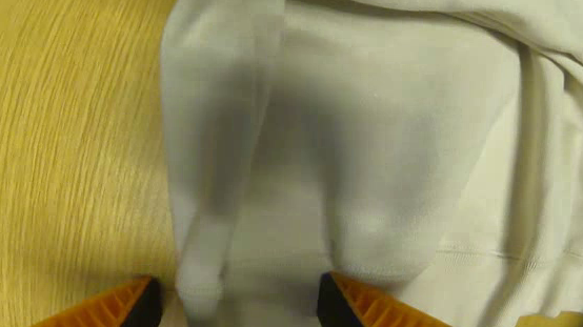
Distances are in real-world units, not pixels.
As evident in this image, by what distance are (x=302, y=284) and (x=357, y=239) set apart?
36 millimetres

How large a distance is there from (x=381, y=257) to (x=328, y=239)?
0.027 m

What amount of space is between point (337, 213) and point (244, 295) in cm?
6.3

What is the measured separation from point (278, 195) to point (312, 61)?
68mm

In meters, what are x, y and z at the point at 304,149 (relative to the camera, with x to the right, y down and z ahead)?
(0.006, -0.007, 0.147)

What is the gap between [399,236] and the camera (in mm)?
147

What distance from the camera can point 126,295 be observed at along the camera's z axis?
11.7 centimetres

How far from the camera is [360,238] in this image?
0.483 feet

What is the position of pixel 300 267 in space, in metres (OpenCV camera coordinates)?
(0.005, 0.055, 0.150)

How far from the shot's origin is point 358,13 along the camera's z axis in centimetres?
14.4

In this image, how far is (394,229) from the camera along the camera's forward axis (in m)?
0.147

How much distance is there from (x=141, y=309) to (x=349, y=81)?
142mm

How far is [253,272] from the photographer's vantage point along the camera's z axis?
0.147 m

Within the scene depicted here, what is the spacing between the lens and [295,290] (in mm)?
151

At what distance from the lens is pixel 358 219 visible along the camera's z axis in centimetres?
14.7

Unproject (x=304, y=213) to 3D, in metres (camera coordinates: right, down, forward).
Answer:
(0.006, 0.026, 0.148)

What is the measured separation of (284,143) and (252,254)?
5.9cm

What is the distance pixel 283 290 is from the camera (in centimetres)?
15.1
